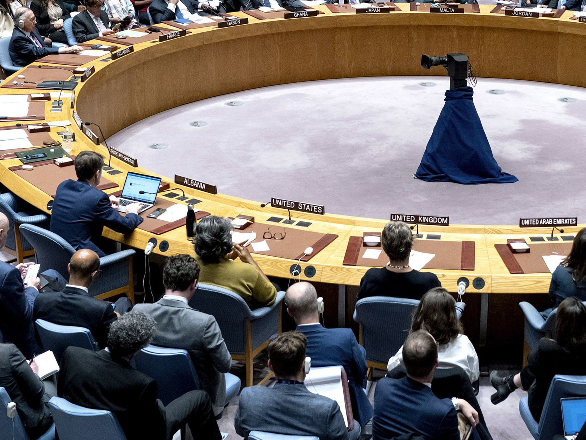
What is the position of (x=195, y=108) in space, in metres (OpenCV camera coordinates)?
(-1.00, -1.15, 11.67)

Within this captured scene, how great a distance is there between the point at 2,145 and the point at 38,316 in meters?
2.98

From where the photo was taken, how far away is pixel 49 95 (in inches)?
365

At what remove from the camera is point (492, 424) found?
574cm

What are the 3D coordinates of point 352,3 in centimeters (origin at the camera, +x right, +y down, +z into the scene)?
(70, -256, 1323)

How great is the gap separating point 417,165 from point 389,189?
0.70 metres

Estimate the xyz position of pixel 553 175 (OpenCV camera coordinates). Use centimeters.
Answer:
(222, -37, 948)

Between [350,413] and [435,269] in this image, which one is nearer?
[350,413]

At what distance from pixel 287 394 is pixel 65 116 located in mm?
4816

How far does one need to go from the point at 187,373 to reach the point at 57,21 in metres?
7.29

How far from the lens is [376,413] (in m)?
4.50

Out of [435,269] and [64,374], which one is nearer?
[64,374]

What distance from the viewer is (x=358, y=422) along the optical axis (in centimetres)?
517

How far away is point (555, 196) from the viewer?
29.5 feet

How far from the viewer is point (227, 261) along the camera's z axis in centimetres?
585

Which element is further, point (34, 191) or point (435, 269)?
point (34, 191)

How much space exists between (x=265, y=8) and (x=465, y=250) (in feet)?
23.2

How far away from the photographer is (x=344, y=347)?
5.00 m

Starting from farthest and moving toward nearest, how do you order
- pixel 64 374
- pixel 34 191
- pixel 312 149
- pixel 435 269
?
pixel 312 149, pixel 34 191, pixel 435 269, pixel 64 374

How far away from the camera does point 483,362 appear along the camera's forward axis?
6299mm

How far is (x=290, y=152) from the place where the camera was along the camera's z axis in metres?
10.2

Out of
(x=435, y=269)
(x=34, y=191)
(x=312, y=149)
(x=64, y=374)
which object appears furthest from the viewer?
(x=312, y=149)

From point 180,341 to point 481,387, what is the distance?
5.95ft
